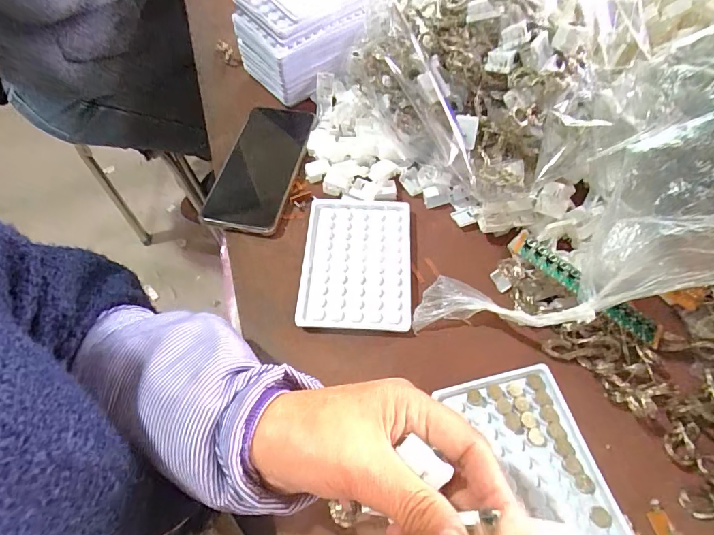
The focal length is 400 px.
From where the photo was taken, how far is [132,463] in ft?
0.704

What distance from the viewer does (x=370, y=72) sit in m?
0.406

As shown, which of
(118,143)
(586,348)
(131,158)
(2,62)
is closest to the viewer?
(586,348)

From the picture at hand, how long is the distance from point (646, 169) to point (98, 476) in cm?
36.1

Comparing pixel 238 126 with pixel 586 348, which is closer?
pixel 586 348

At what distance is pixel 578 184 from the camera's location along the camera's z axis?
0.403 meters

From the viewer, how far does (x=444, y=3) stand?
35.5cm

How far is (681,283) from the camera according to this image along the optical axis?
254 mm

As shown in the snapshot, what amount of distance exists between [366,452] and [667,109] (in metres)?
0.312

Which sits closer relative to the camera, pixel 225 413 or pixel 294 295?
pixel 225 413

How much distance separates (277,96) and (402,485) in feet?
1.429

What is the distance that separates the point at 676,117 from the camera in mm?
281

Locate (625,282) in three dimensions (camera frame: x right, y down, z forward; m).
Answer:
(0.173, 0.009, 0.261)

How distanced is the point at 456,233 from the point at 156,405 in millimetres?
288

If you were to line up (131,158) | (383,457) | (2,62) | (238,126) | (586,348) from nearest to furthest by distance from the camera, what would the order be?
(383,457) < (586,348) < (238,126) < (2,62) < (131,158)

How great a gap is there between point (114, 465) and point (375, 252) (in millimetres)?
244

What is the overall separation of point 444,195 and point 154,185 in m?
1.325

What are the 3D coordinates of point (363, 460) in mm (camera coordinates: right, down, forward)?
(3, 91, 190)

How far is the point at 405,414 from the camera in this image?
0.208 m

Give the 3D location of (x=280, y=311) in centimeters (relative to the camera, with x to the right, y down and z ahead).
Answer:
(-6.6, 3.8, 34.6)

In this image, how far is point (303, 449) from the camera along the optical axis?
196 millimetres

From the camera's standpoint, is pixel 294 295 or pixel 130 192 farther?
pixel 130 192

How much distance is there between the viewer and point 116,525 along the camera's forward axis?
20.5 centimetres
